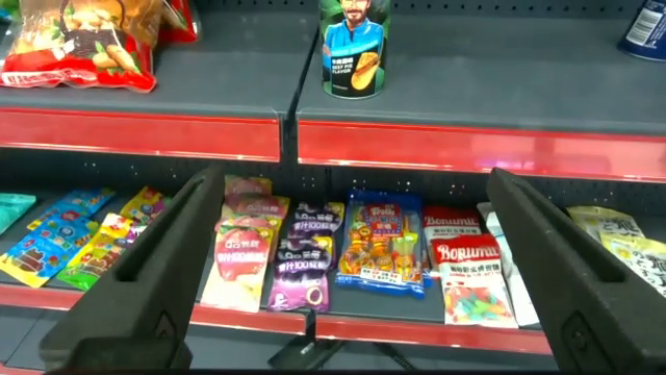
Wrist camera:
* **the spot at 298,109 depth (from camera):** 33 cm.
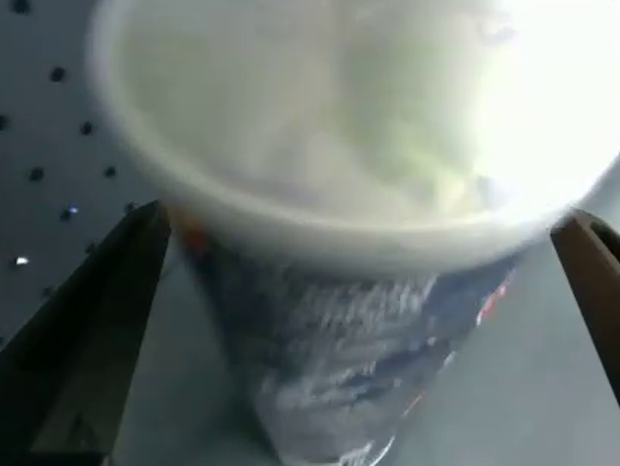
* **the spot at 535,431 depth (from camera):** 23 cm.
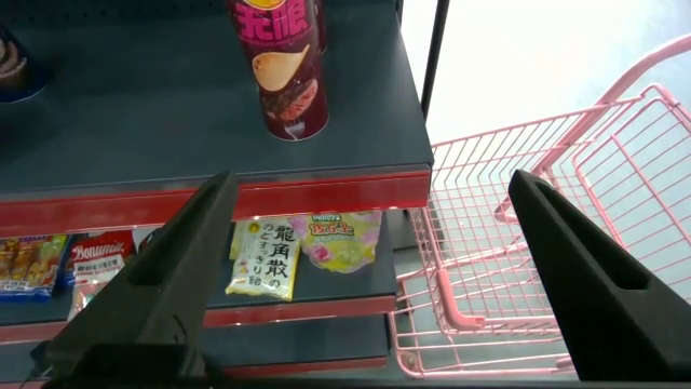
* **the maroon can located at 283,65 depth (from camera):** 27 cm.
